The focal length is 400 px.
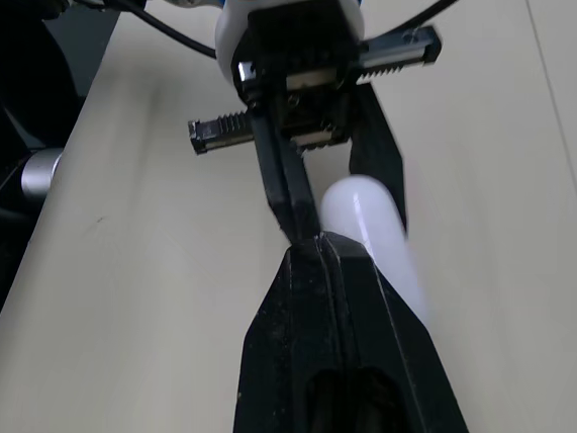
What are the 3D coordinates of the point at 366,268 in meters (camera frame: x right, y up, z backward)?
(0.014, -0.010, -0.073)

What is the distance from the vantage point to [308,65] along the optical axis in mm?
135

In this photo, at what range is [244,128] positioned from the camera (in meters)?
0.15

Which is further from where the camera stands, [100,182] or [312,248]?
[100,182]

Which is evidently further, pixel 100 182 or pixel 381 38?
pixel 100 182

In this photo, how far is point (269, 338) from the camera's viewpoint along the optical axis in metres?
0.07

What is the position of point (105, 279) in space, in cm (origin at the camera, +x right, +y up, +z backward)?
(-11.8, -4.1, -25.6)

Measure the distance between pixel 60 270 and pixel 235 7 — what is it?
0.684 ft

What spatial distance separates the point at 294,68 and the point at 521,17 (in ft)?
1.05

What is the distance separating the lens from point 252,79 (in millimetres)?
137

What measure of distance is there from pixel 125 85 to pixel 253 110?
21.8 cm

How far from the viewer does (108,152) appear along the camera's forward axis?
29.3cm

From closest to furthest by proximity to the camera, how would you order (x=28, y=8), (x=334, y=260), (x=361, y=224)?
(x=334, y=260)
(x=361, y=224)
(x=28, y=8)

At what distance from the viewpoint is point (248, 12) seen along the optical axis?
13.9cm

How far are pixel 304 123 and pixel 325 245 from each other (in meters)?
0.09

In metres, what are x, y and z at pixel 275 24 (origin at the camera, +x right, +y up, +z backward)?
(-0.005, 0.067, -0.136)

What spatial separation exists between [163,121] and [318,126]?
18.3cm

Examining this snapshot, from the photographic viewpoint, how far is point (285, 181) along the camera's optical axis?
13.3 cm

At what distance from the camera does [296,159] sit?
137 millimetres

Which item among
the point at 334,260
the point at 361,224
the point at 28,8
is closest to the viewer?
the point at 334,260

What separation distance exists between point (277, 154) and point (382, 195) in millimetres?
39

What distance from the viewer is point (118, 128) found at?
0.987 ft

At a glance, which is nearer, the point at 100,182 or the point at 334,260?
the point at 334,260
